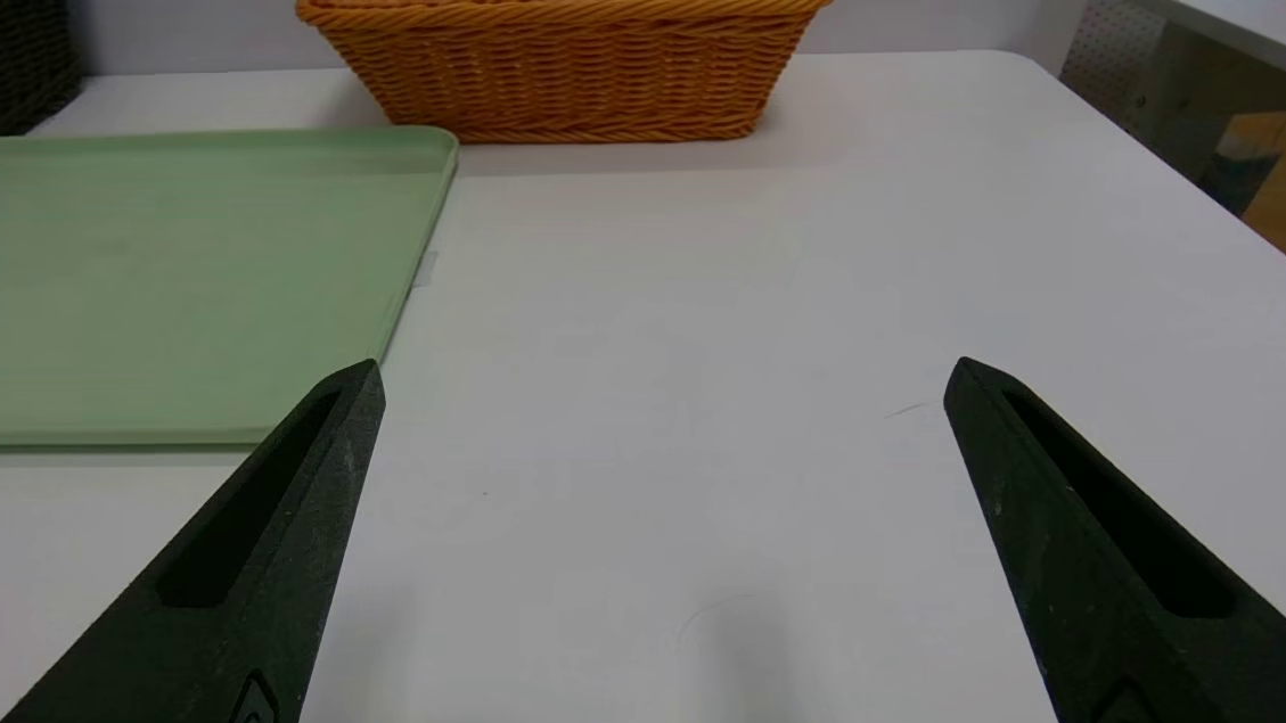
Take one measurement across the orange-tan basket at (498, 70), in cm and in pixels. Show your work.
True size: about 23.9 cm
Opposite edges: (355, 71), (780, 71)
Size in the image = 780 - 355 = 425 px
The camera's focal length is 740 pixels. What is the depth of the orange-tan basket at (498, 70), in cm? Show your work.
Depth = focal length * true size / size in the image = 740 * 23.9 / 425 = 41.6 cm
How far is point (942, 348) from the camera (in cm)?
29.6
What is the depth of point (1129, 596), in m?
0.07
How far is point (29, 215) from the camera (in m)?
0.40
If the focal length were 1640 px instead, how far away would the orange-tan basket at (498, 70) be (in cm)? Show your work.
Depth = focal length * true size / size in the image = 1640 * 23.9 / 425 = 92.2 cm
